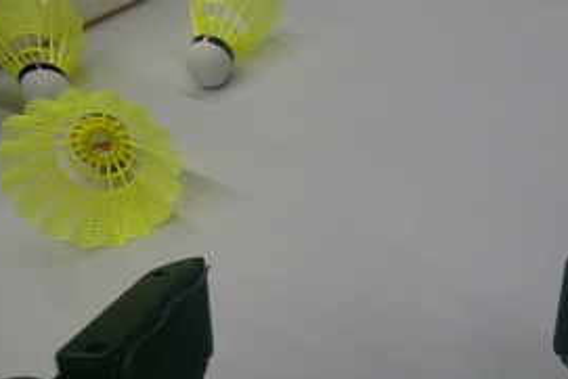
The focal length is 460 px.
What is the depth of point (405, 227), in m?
0.187
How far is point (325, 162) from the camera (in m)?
0.222
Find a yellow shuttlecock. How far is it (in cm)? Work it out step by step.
Position in the image: (84, 153)
Edges: (86, 93), (86, 246)
Apparent size = 246 − 93 = 153 px
True size ≈ 6.2 cm
Depth = focal length × true size / apparent size = 460 × 6.2 / 153 = 18.6 cm
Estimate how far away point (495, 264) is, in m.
0.170
